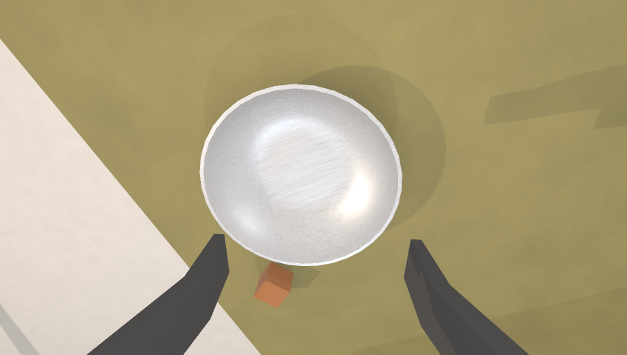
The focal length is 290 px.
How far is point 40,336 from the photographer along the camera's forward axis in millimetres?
1478

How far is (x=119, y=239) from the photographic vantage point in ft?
3.827

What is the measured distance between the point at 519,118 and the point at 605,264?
0.199 metres

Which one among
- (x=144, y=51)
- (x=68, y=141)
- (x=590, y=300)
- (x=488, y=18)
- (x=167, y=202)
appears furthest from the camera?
(x=68, y=141)

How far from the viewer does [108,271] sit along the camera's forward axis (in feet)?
4.093

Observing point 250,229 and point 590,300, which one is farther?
point 590,300

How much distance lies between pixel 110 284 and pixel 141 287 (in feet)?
0.452

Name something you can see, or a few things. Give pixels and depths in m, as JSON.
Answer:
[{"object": "bowl", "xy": [301, 175], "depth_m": 0.274}, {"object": "cube", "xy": [273, 284], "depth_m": 0.303}]

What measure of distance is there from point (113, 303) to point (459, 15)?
167.2 cm

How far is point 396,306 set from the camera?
0.345m

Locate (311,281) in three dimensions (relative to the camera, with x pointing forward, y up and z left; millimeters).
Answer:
(337, -121, 2)

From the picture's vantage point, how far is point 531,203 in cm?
27.6

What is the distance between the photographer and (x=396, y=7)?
214 mm

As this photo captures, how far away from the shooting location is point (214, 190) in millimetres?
255

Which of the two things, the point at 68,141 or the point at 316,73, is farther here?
the point at 68,141

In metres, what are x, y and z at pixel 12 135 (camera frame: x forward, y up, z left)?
(0.996, 0.142, 1.032)

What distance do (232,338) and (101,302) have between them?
618mm

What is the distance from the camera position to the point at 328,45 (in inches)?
8.99
